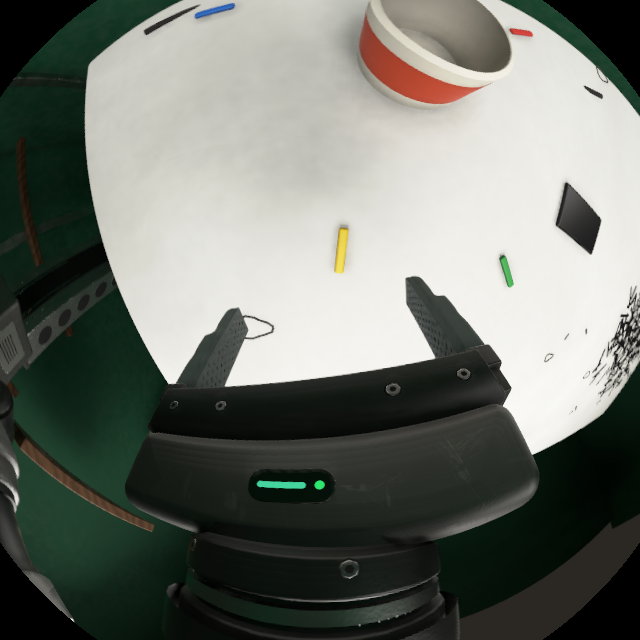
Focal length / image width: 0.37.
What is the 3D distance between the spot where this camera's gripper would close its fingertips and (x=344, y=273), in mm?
137

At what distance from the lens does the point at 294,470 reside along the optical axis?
0.043 metres

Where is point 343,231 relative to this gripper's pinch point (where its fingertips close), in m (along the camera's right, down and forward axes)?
(0.024, -0.087, 0.091)

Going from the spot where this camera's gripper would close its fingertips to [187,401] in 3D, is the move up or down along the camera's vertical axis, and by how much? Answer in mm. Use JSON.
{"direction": "down", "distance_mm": 38}

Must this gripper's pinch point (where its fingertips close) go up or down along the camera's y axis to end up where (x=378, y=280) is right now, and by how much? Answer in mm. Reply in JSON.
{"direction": "up", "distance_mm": 39}

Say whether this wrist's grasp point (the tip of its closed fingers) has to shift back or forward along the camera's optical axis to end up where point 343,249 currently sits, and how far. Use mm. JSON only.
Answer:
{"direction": "forward", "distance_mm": 102}

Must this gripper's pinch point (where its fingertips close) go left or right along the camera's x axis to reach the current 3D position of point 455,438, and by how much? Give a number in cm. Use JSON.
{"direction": "right", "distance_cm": 2.8}

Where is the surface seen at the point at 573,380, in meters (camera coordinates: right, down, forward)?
(0.780, 0.186, 0.399)

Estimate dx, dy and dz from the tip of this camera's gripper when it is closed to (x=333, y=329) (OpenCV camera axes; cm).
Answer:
(1.7, 2.3, 17.1)

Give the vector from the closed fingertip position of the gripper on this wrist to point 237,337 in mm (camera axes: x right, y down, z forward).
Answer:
(-54, 21, -7)

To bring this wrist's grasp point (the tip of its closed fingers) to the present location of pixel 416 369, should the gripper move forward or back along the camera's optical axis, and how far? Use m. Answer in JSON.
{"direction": "back", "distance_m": 0.091}

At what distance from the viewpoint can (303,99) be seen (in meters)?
0.169

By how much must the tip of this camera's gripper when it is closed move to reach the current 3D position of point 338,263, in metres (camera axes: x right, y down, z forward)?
(0.020, -0.055, 0.112)

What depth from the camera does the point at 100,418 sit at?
2.787 feet

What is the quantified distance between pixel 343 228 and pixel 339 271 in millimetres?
51

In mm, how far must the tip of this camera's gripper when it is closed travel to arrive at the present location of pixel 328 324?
168

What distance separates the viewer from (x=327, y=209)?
238 mm

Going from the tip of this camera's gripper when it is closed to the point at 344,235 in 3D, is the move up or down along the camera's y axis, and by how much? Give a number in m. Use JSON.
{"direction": "up", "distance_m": 0.083}
